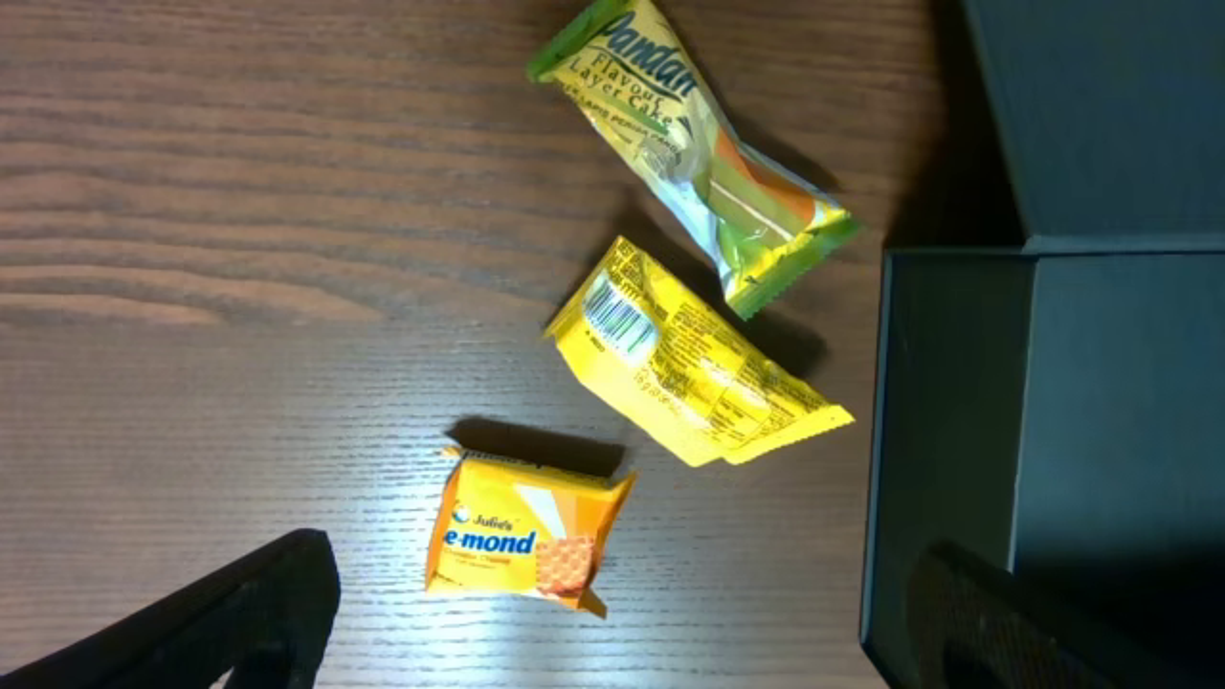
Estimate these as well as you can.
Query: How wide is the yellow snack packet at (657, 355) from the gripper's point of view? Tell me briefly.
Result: Maybe 0.049 meters.
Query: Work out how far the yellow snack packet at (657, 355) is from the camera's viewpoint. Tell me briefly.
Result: Roughly 0.219 meters from the viewpoint.
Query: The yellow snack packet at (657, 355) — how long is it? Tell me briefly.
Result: 0.094 meters or so.
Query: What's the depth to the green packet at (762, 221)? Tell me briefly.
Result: The depth is 0.211 meters.
